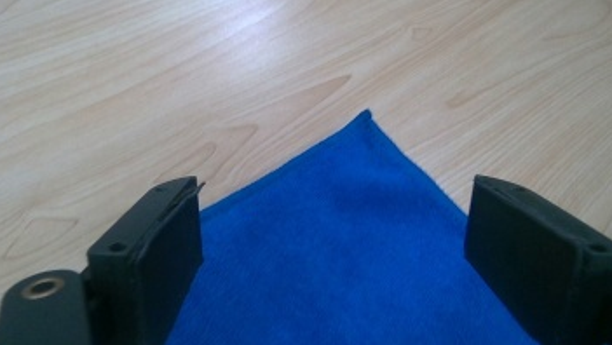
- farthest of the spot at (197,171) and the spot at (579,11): The spot at (579,11)
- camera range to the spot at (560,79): 0.26 meters
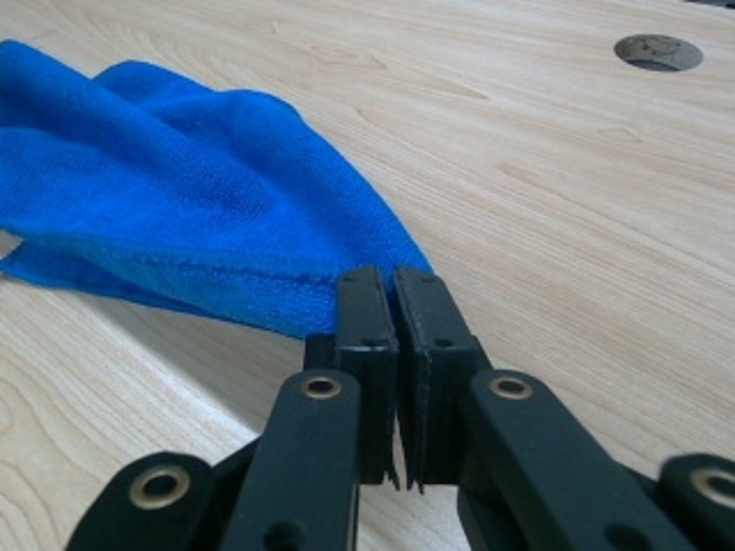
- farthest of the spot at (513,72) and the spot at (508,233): The spot at (513,72)
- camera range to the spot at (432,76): 0.31 meters
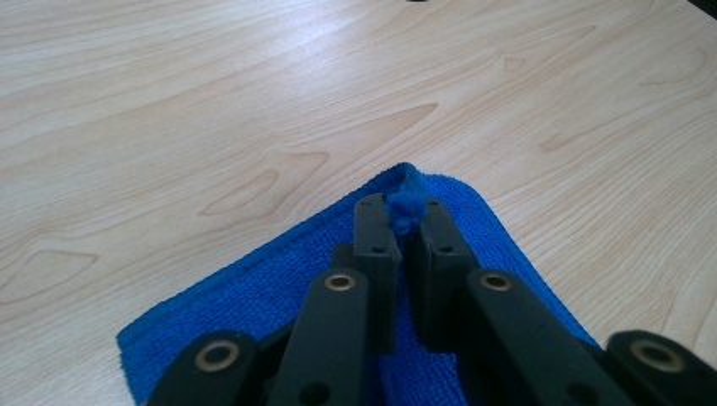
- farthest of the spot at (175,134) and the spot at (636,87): The spot at (636,87)
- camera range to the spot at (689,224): 0.19 meters
